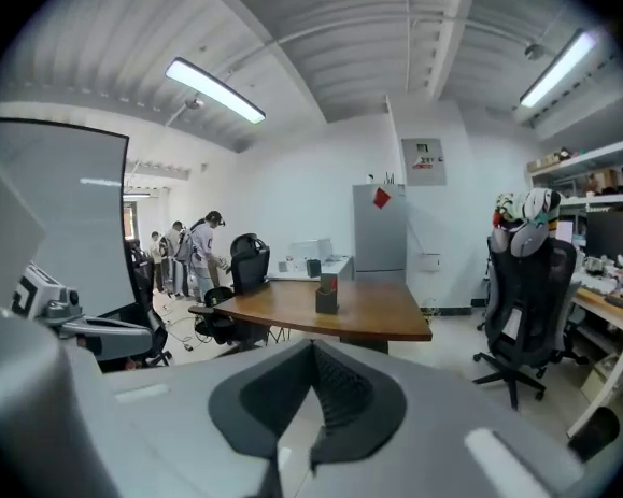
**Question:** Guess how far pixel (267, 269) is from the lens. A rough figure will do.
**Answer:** About 137 cm.

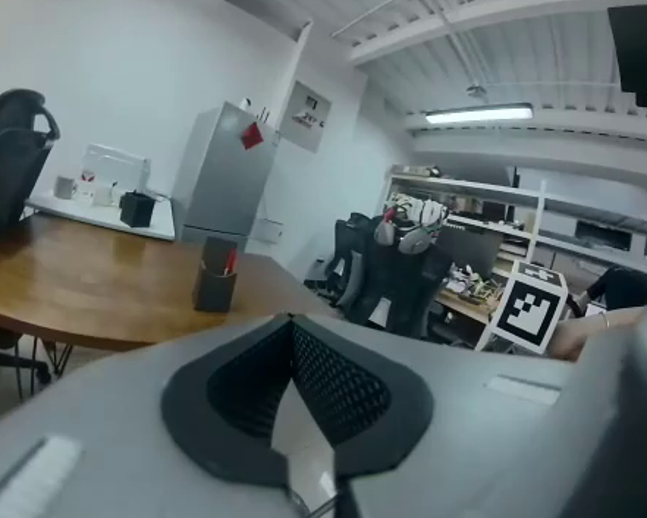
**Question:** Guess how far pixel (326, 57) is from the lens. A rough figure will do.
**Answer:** About 172 cm.

